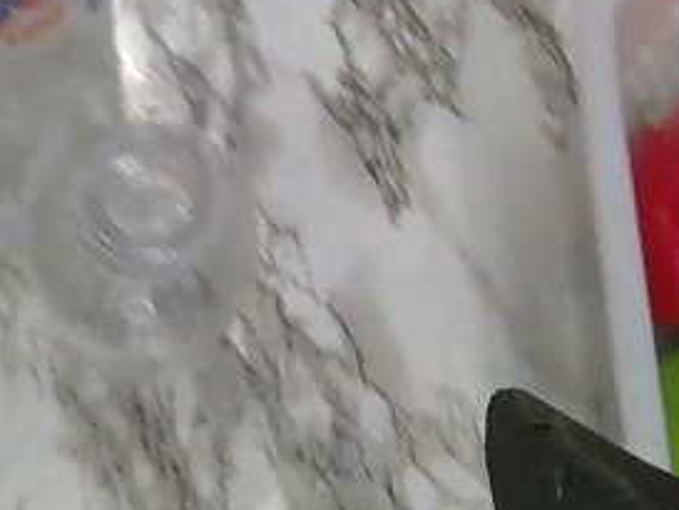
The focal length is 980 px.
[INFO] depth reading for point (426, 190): 429 mm
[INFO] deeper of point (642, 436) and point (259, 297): Point (259, 297)
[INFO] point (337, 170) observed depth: 424 mm
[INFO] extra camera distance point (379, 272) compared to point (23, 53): 86 mm
